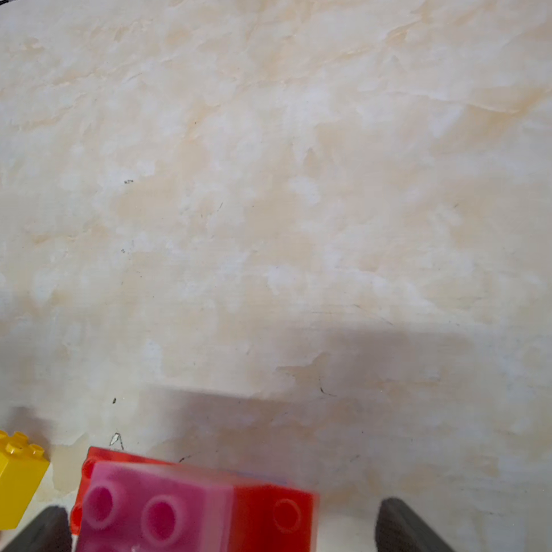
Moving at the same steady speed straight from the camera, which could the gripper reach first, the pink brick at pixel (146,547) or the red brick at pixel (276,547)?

The pink brick

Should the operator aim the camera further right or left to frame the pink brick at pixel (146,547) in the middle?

Left

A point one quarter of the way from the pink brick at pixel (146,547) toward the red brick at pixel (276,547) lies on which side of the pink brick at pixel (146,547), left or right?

Right

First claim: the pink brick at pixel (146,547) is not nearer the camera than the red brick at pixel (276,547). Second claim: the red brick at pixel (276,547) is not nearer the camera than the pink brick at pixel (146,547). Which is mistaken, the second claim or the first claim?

The first claim

